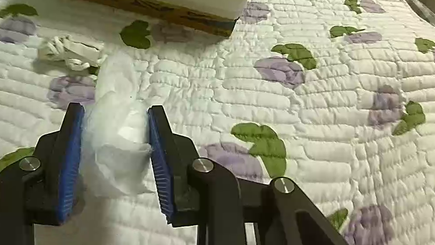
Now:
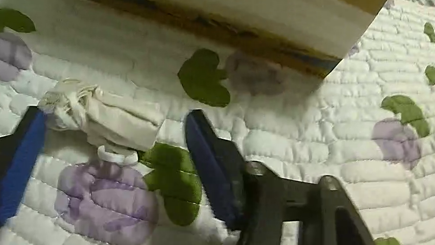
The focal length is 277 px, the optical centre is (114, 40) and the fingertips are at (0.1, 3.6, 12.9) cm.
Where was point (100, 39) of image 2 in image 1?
[76, 17]
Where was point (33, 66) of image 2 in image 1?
[36, 33]
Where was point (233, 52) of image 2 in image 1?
[159, 21]
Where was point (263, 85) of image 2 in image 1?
[173, 37]
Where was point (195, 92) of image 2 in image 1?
[129, 42]
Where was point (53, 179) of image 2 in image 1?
[46, 85]
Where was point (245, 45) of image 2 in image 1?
[167, 17]
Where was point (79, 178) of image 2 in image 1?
[59, 82]
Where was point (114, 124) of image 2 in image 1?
[78, 50]
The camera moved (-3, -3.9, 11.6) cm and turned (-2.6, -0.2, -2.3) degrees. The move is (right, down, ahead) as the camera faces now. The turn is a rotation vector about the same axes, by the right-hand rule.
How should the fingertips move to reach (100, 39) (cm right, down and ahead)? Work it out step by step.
In image 1: (76, 17)
Lens distortion: small
Corrected for the turn = (76, 17) rotated by (2.6, 0.2, 2.3) degrees = (78, 3)
Disparity in y = 3 - 39 = -36 px
Pixels from centre = 3 - 40 = -37 px
Depth = (focal length · move down - pixels from centre · move ahead) / disparity = (277 · (-3.9) - (-37) · 11.6) / (-36) = (-1080.3 - (-429.2)) / (-36) = -651.1 / (-36) = 18.1 cm
Right of the camera = (x - centre x) · depth / focal length = (100 - 114) · 18.1 / 277 = -0.9 cm
Down from the camera = (y - centre y) · depth / focal length = (39 - 40) · 18.1 / 277 = -0.1 cm
From the fingertips = (right, down, depth) - fingertips = (-0.9, -0.1, 18.1) - (0.1, 3.6, 12.9) = (-1.0, -3.7, 5.2) cm
Is that point where the fingertips would close? no
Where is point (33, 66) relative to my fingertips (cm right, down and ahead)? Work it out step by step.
In image 1: (36, 33)
Lens distortion: small
Corrected for the turn = (36, 33) rotated by (2.6, 0.2, 2.3) degrees = (37, 17)
Disparity in y = 17 - 66 = -49 px
Pixels from centre = 17 - 40 = -23 px
Depth = (focal length · move down - pixels from centre · move ahead) / disparity = (277 · (-3.9) - (-23) · 11.6) / (-49) = (-1080.3 - (-266.8)) / (-49) = -813.5 / (-49) = 16.6 cm
Right of the camera ≈ -5.0 cm
Down from the camera ≈ 1.6 cm
From the fingertips = (right, down, depth) - fingertips = (-5.0, 1.6, 16.6) - (0.1, 3.6, 12.9) = (-5.1, -2.0, 3.7) cm
Is that point where the fingertips would close? no
